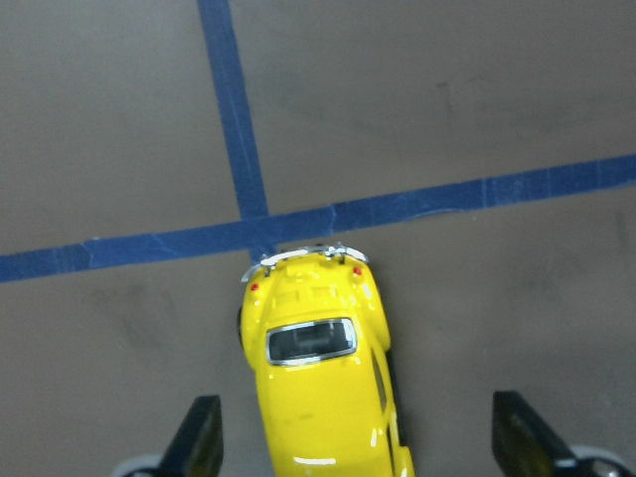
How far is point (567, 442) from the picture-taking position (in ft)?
0.542

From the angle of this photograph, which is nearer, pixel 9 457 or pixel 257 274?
pixel 257 274

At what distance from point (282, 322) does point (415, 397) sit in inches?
2.59

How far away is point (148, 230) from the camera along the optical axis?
6.40 inches

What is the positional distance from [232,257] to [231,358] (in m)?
0.038

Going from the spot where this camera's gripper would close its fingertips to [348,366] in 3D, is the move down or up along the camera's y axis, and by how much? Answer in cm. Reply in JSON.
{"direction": "up", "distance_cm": 2.3}

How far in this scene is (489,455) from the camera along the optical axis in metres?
0.168

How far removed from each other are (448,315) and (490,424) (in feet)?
0.145

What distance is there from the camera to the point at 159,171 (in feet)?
0.520

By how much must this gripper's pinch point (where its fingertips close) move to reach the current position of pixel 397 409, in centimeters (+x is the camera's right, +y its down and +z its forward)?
(1.6, 0.3, 0.5)

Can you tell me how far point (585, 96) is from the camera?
0.474 feet

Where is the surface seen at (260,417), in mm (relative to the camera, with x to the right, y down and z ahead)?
(-22, 66, 172)

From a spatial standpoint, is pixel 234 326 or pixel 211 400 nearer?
pixel 211 400

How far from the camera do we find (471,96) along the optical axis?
0.482 feet

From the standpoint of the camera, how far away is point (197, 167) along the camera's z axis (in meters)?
0.157

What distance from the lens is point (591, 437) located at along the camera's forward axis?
0.539 ft

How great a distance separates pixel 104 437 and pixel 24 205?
3.66 inches

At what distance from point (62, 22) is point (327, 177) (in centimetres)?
10.2

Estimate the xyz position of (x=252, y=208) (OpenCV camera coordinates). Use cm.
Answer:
(-2.3, -1.1, 15.8)

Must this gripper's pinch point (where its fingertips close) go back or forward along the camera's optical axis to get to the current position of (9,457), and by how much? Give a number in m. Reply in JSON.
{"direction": "forward", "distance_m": 0.023}

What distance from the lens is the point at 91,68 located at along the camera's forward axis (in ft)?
0.504

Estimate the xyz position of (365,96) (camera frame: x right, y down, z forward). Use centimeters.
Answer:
(1.5, -4.6, 14.9)

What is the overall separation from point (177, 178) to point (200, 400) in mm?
74

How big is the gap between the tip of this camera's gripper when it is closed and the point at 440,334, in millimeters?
39

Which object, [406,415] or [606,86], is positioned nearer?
[606,86]
